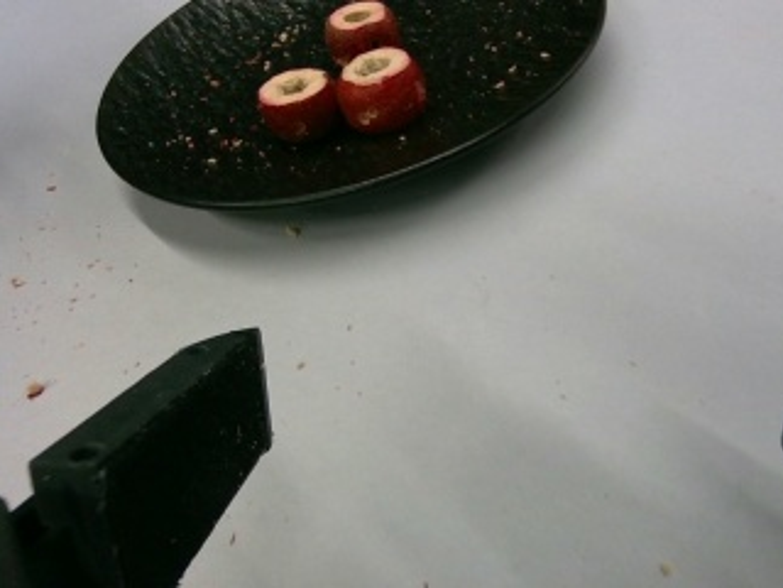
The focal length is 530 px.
<question>depth of the red hawthorn fruit at pixel column 380, row 86
Tell me briefly.</question>
<answer>That's 0.174 meters.</answer>
<question>Guess how far the black plate is from the lens. Tell me briefly.</question>
<answer>Roughly 0.202 meters from the viewpoint.</answer>
<question>Could you tell me whether the red hawthorn fruit at pixel column 380, row 86 would fit into a gap 0.05 meters wide? Yes or no?</question>
<answer>Yes</answer>
